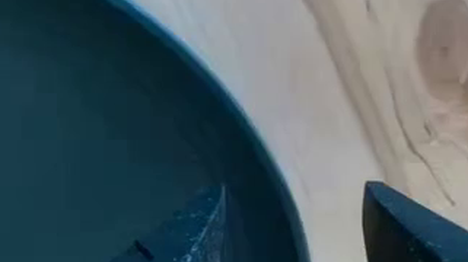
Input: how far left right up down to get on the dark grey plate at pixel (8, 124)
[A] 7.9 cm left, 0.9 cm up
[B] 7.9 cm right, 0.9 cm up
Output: [A] 7.9 cm left, 0.9 cm up
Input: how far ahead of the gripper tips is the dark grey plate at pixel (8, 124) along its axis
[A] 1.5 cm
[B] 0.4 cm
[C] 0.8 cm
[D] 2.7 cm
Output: [D] 2.7 cm
